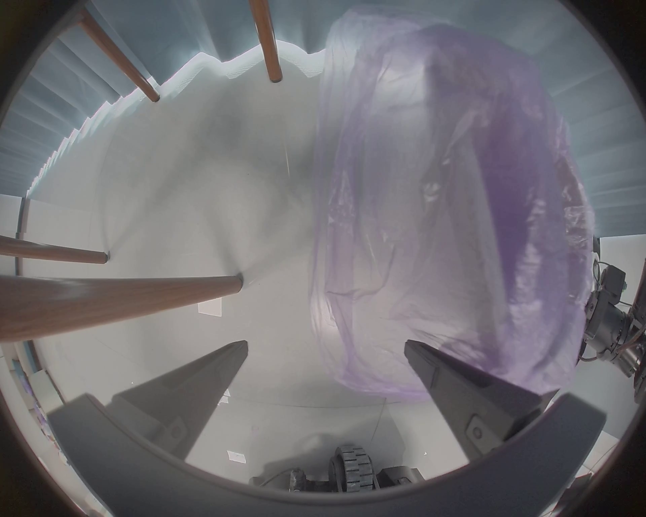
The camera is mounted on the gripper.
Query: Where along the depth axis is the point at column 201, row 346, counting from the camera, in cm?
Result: 26.2 cm
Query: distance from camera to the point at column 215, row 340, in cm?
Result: 26.4 cm
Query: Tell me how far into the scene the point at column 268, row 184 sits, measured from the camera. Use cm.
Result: 27.2 cm
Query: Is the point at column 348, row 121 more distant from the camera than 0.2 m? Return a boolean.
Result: true
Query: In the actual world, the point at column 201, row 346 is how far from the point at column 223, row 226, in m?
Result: 0.227 m
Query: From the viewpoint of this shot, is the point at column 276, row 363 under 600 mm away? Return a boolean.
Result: true
